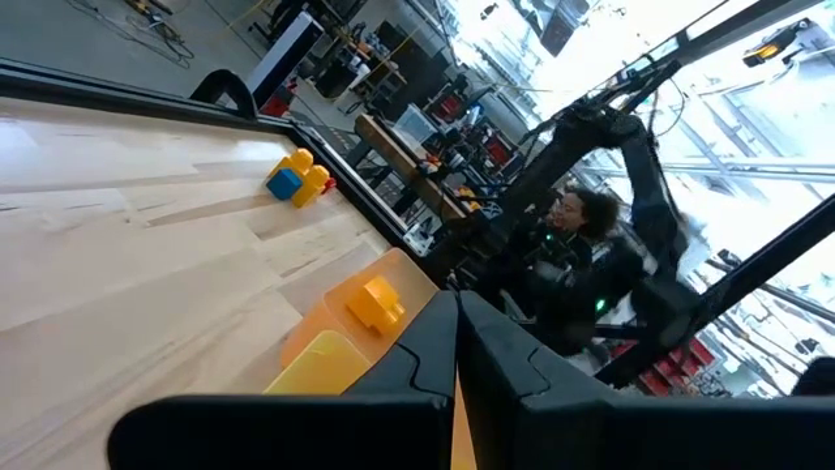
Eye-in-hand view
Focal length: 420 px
Measured left/right from the fingertips, the yellow block at (329, 366) sits 3 inches left.
In this image, the depth of the yellow block at (329, 366) is roughly 12 inches.
The gripper's remaining advance to be level with the tiny orange block at (375, 307) is 13 inches.
For alignment with the tiny orange block at (375, 307), the direction of travel is left.
